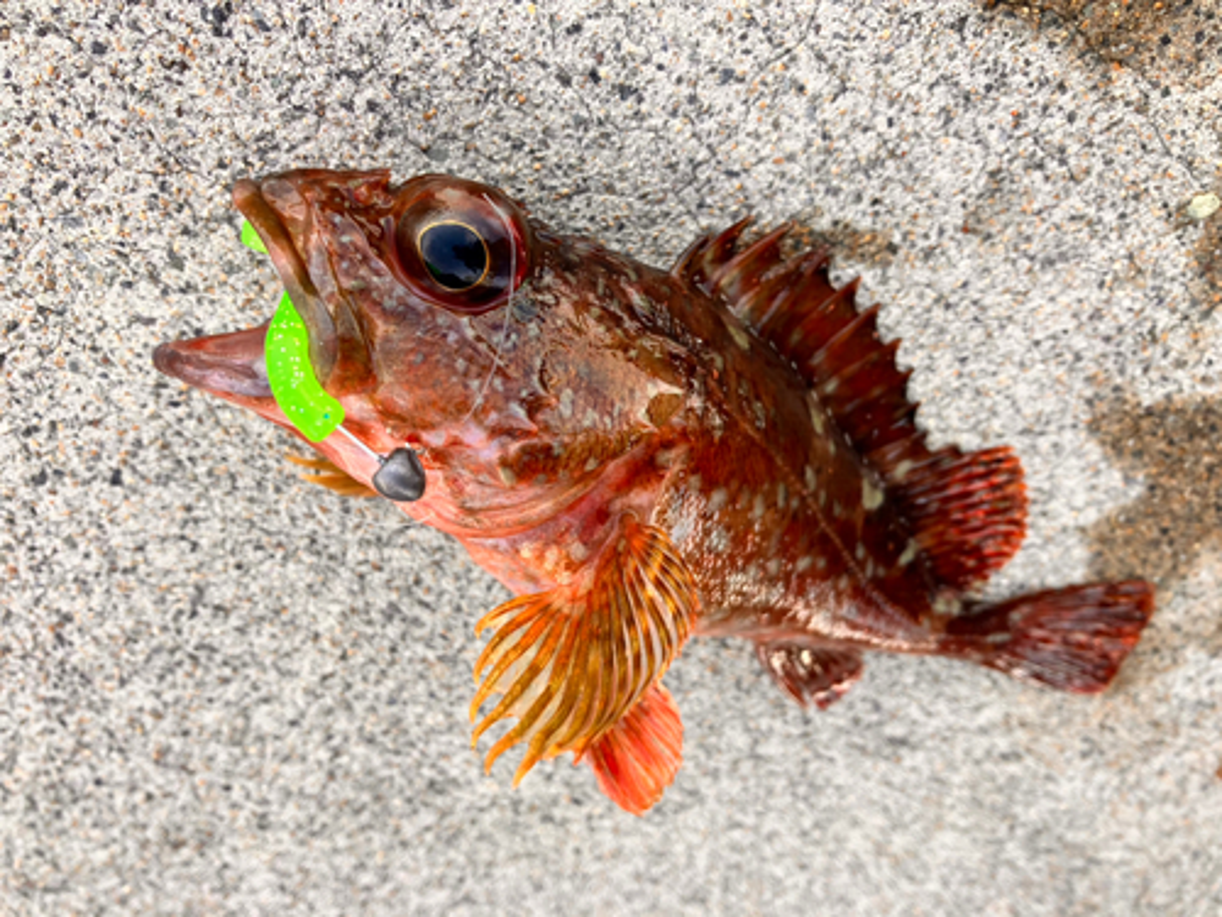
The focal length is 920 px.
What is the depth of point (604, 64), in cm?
18.5
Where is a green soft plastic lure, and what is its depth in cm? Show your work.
Pixel: (294, 368)
Edges: (245, 223), (321, 441)
Apparent size = sqrt((321 - 245)^2 + (441 - 223)^2) = 231 px
Actual size: about 3.7 cm
Depth = focal length * actual size / apparent size = 920 * 3.7 / 231 = 14.7 cm
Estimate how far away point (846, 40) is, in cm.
18.5
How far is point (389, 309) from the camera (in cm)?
14.3
